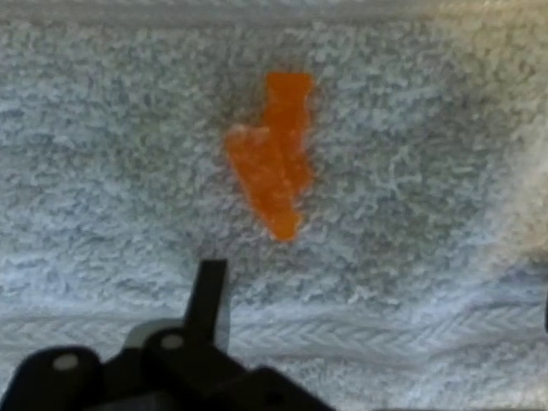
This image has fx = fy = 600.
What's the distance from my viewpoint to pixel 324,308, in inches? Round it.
Roughly 7 inches.
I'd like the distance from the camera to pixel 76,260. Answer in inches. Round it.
Roughly 7 inches.
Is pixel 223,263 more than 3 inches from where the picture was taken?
Yes.
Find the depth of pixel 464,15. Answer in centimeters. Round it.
Roughly 14 centimeters.
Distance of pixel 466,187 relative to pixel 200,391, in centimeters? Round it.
Roughly 9 centimeters.
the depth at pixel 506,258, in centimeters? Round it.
Roughly 16 centimeters.
